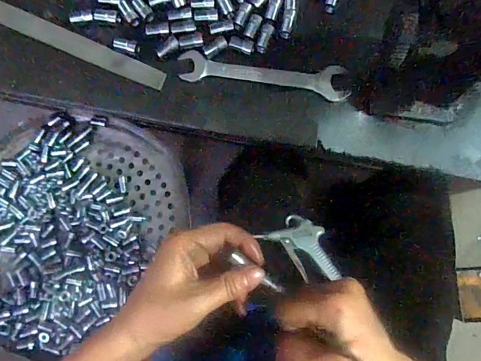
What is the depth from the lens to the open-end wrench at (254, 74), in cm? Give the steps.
Opposite edges: (178, 74), (351, 94)
Physical size across the line of sight: about 18.4 cm
Apparent size = sqrt((351 - 178)^2 + (94 - 74)^2) = 174 px
Focal length: about 350 px
Distance = focal length * physical size / apparent size = 350 * 18.4 / 174 = 37.0 cm
